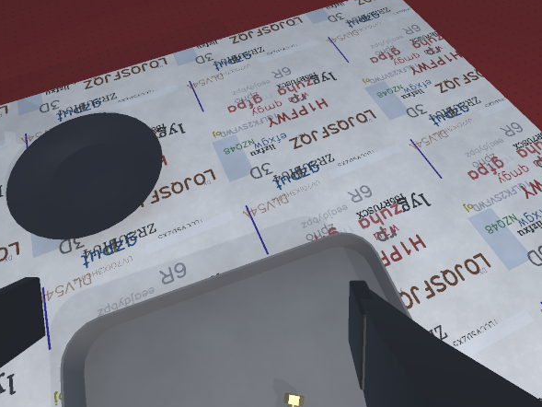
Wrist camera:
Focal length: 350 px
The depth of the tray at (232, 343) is 14 inches.
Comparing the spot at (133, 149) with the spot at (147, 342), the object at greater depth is the spot at (133, 149).
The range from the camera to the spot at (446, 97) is 20 inches.
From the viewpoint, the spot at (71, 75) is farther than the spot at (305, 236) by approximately 46 inches.
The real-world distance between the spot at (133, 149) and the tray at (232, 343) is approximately 11 inches.
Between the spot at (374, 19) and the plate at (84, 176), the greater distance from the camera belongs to the spot at (374, 19).
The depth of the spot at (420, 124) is 19 inches.
